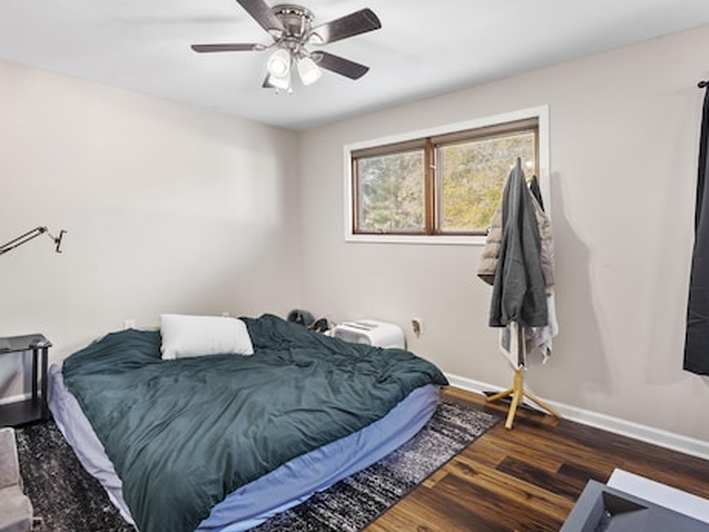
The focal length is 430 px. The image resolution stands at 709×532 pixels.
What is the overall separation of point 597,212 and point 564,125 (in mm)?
632

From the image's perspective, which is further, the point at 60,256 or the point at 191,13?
the point at 60,256

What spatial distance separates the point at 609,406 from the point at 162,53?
146 inches

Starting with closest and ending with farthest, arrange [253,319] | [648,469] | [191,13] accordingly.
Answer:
[191,13] → [648,469] → [253,319]

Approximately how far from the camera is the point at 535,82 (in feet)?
10.3

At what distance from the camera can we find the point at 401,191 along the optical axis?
409 cm

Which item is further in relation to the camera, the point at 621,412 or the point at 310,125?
the point at 310,125

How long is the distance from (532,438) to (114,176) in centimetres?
351

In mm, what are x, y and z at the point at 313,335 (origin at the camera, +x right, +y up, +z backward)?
(-361, -575, -3588)

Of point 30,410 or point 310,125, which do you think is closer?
point 30,410

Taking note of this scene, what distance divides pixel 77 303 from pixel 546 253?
335 cm

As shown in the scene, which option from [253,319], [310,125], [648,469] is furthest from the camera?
[310,125]

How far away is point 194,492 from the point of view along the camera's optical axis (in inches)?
61.4

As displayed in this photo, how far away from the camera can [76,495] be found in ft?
6.48

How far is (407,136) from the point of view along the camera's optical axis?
3.86 m

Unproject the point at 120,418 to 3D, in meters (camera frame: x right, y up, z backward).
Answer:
(-1.16, -0.75, -2.03)

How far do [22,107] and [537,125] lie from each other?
144 inches

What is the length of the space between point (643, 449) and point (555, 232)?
1.40 metres

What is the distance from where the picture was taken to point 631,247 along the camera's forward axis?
9.45 ft

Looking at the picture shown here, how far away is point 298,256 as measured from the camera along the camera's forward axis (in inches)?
190

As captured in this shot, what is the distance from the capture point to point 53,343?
2887mm

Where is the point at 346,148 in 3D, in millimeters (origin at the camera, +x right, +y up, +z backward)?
(-105, 1205, -4310)

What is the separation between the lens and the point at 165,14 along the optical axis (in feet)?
6.88
